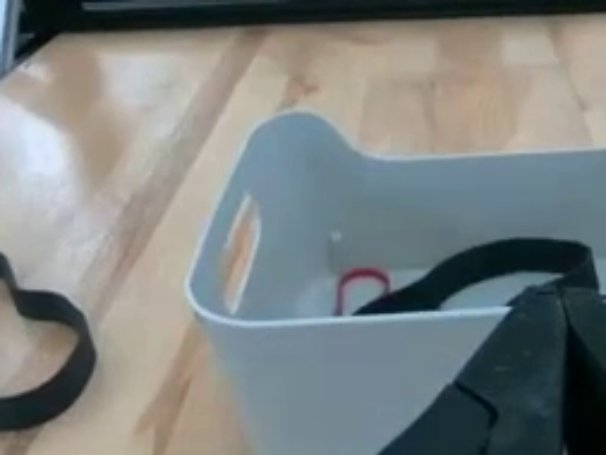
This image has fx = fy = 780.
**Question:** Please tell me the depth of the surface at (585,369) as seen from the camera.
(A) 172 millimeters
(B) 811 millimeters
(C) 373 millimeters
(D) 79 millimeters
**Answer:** D

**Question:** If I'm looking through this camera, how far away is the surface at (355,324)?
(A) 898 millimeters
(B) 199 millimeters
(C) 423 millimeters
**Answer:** B

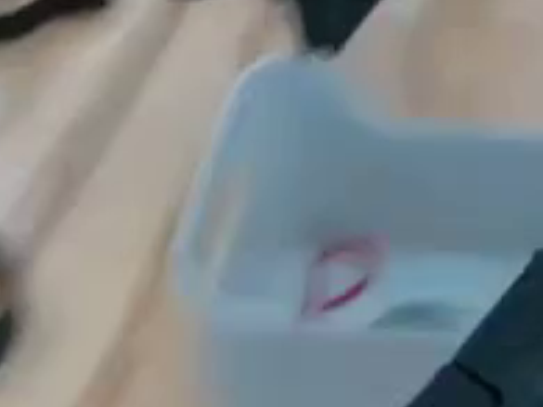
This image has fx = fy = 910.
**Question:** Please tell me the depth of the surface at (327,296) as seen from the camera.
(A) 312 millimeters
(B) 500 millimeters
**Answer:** A

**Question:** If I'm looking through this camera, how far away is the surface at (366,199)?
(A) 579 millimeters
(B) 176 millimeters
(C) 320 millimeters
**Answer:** C

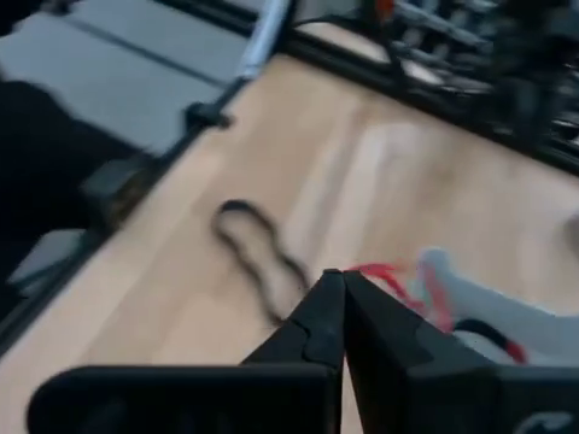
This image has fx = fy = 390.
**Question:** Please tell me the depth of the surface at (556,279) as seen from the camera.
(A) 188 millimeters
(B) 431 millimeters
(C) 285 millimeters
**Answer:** B

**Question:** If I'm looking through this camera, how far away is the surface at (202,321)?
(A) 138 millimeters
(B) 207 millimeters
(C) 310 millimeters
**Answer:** C

